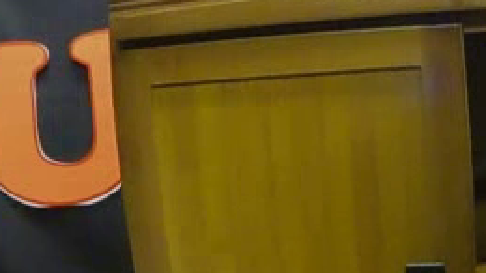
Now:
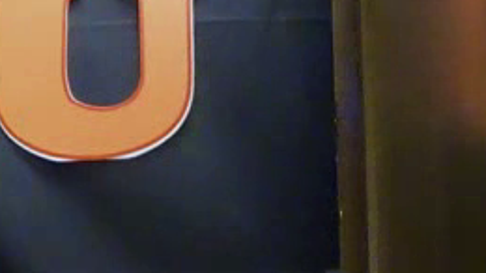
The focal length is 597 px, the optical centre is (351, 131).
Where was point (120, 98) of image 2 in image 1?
[81, 154]
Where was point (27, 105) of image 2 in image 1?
[11, 163]
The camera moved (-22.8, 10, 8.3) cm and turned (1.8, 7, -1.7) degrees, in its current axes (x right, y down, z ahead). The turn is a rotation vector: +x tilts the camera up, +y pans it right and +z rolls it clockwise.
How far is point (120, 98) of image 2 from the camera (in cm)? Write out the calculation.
In image 1: (81, 154)
Lens distortion: too large to triangulate
Depth ≈ 70.9 cm
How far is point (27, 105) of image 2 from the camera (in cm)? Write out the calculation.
In image 1: (11, 163)
Lens distortion: too large to triangulate
Depth ≈ 67.9 cm
